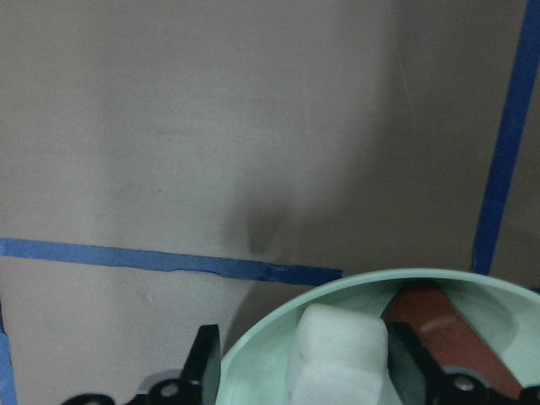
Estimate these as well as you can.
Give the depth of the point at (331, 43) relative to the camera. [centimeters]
It's about 15.9 centimeters away.
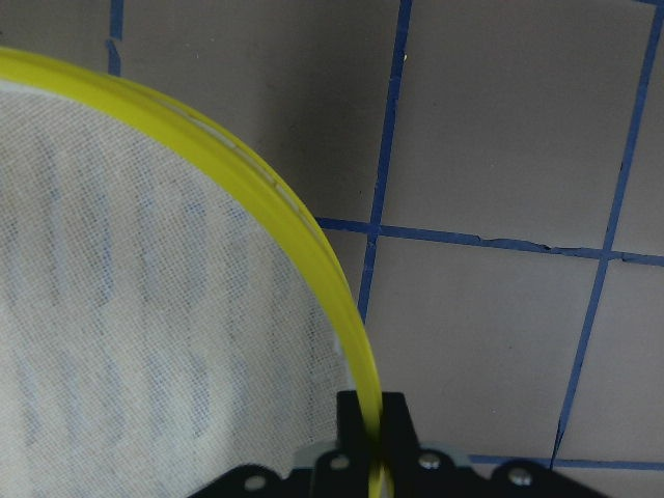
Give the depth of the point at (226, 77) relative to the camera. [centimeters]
It's about 41.0 centimeters away.
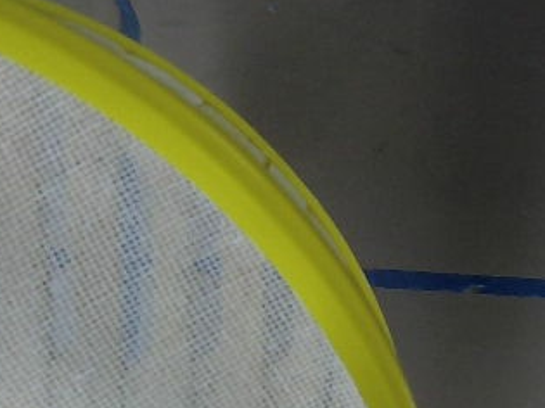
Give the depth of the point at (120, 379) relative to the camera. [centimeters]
It's about 17.9 centimeters away.
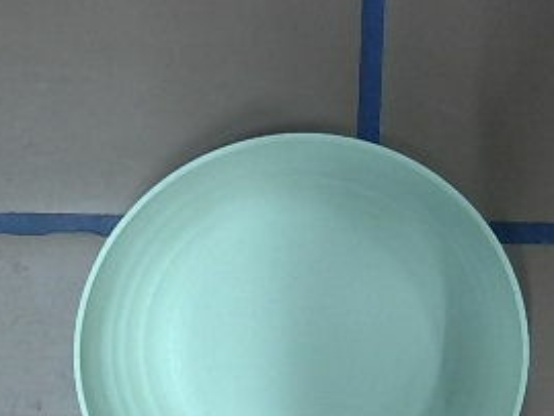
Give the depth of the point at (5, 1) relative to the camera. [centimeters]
It's about 42.6 centimeters away.
